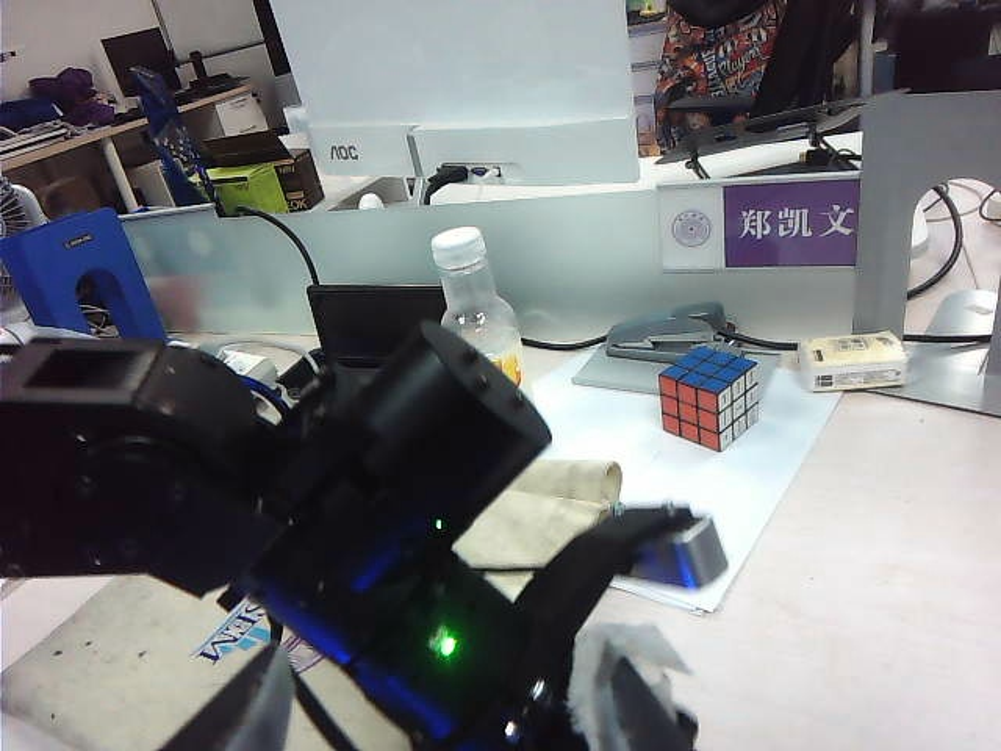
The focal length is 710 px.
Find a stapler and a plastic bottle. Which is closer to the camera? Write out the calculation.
Stapler: at (659, 337), depth ≈ 71.2 cm
Plastic bottle: at (480, 316), depth ≈ 57.0 cm
Compare the depths: 57.0 < 71.2
Closer to the camera: plastic bottle
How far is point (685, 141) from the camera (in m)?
1.041
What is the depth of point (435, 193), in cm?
93.2
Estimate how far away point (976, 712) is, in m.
0.367
